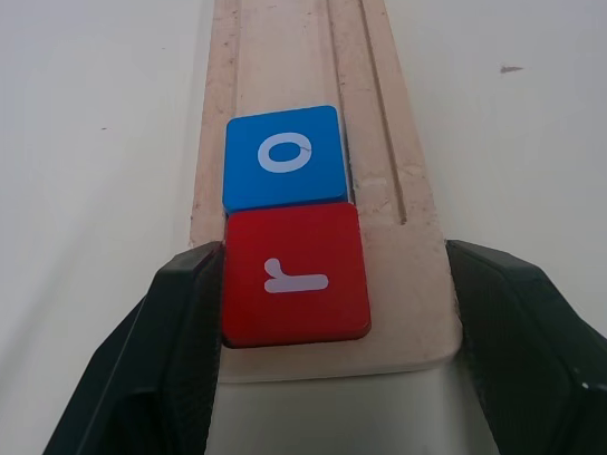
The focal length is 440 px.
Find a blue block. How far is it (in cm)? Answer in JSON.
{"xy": [283, 156], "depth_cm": 11.5}
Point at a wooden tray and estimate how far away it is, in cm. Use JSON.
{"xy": [301, 37], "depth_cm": 15.4}
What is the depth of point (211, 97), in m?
0.141
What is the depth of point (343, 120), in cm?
12.9
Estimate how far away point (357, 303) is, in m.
0.090
